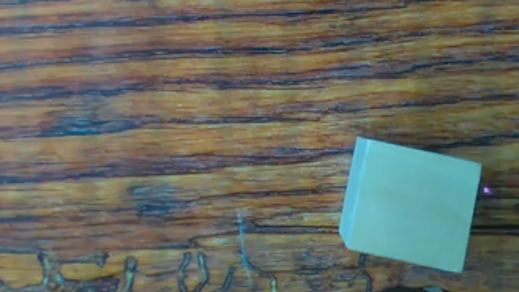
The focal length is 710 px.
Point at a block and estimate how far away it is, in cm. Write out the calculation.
Position in the image: (410, 204)
Edge pixels: (397, 259), (421, 151)
Apparent span = √((421 − 397)² + (259 − 151)²) = 111 px
Real span ≈ 5.7 cm
Depth = focal length × real span / apparent span = 710 × 5.7 / 111 = 36.5 cm
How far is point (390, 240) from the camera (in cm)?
36.8
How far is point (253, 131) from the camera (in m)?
0.425
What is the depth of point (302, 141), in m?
0.426
